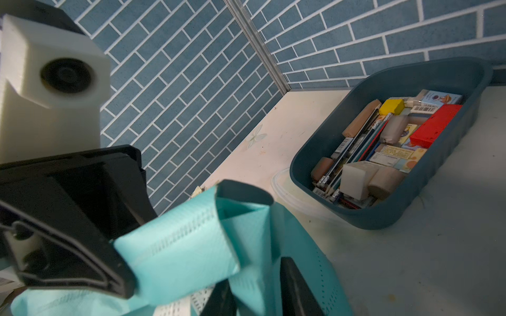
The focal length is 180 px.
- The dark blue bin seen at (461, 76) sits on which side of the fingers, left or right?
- Horizontally, the dark blue bin seen at (461, 76) is offset from the gripper to the right.
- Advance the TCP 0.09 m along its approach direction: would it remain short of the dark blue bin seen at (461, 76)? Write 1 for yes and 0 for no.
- 1
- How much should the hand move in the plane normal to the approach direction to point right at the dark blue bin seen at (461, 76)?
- To line the gripper up with the dark blue bin seen at (461, 76) in its own frame, it should move 0.276 m to the right and 0.080 m up.
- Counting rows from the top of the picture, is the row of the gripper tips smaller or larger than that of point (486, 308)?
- The row number is smaller for the gripper tips.
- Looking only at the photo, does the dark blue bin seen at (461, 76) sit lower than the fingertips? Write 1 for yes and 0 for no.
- 0.
